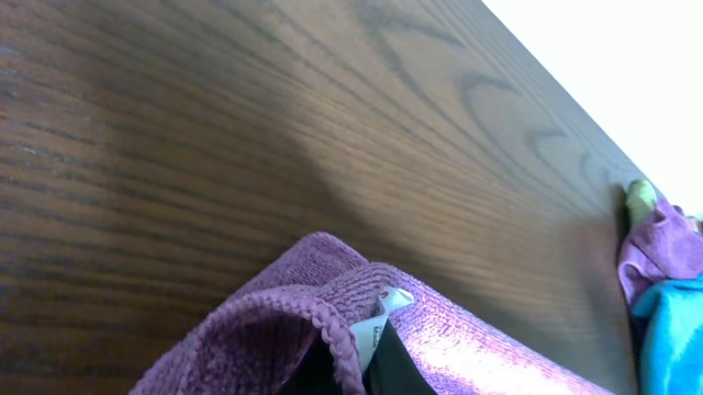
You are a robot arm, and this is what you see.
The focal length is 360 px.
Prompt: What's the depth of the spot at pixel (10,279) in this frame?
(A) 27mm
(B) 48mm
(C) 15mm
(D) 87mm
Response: D

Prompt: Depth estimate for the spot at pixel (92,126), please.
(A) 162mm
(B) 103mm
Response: B

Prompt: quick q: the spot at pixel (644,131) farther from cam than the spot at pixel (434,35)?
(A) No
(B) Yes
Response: B

